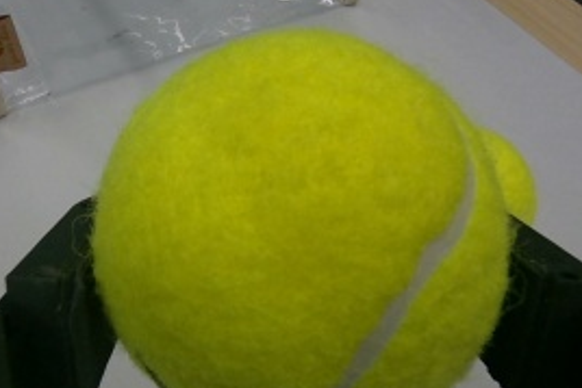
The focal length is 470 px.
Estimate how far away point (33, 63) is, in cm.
28.4
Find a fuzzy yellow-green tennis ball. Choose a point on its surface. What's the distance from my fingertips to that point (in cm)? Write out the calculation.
Where the fingertips would meet: pixel (279, 222), depth ≈ 11.2 cm
Fuzzy yellow-green tennis ball: pixel (302, 239), depth ≈ 5.3 cm
Ahead = object depth - fingertip depth = 5.3 - 11.2 = -5.9 cm
Right of the fingertips ≈ -0.2 cm
Down from the fingertips ≈ -0.2 cm
Straight-line distance = √(ahead² + right² + down²) = √((-5.9)² + (-0.2)² + (-0.2)²) = 5.9 cm
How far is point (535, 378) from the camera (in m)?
0.072
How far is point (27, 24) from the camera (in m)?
0.303
